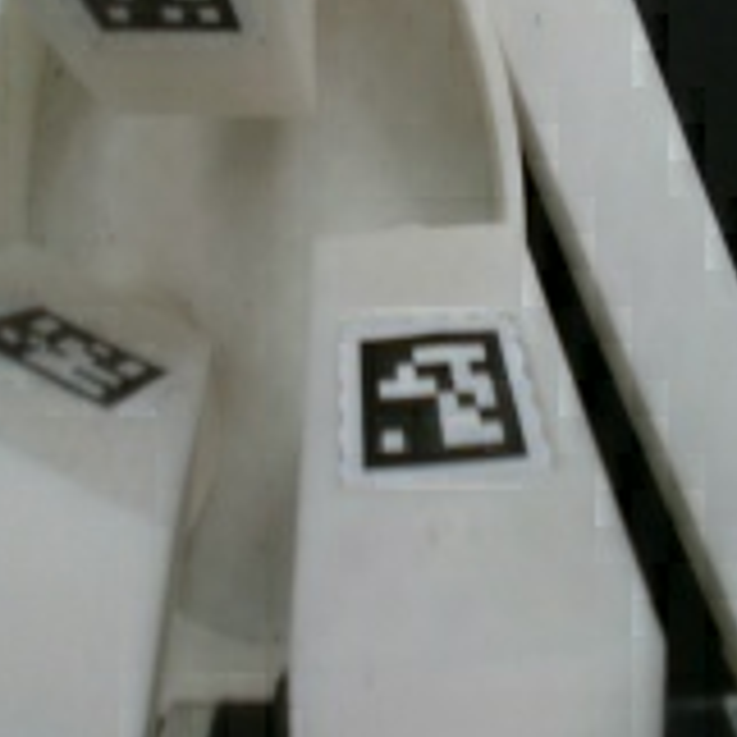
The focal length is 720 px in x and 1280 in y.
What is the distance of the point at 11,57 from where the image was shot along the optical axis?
0.14 m

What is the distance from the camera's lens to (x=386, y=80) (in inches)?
5.88

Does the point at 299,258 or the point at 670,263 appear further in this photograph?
the point at 299,258

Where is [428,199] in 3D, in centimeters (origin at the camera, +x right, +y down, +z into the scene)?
(1.2, -2.0, 15.0)

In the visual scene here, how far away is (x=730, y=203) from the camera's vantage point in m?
0.15

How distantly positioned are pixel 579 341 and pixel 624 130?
0.04 meters

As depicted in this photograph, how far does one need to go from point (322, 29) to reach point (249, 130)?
0.02 m

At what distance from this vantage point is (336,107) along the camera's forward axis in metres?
0.15

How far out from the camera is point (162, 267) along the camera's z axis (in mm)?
157

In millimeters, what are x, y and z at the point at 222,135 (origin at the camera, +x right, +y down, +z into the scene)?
(-31, -28, 155)

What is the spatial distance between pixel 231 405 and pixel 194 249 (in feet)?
0.07

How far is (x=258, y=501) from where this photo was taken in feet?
0.53

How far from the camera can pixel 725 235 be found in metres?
0.15

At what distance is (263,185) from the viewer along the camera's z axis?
15.5 cm

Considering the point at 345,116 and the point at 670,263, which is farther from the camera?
the point at 345,116

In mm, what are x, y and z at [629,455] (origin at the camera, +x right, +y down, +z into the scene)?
(59, 11, 159)

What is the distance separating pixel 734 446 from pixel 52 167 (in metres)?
0.14

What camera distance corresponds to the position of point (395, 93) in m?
0.15

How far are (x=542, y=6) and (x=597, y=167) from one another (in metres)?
0.02

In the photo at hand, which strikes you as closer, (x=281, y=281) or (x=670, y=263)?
(x=670, y=263)
